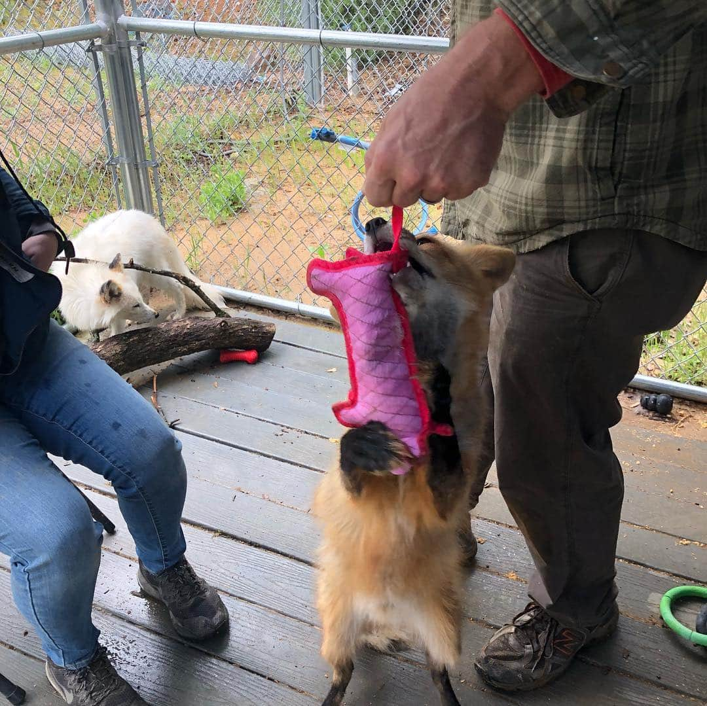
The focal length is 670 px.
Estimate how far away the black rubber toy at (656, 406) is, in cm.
318.2
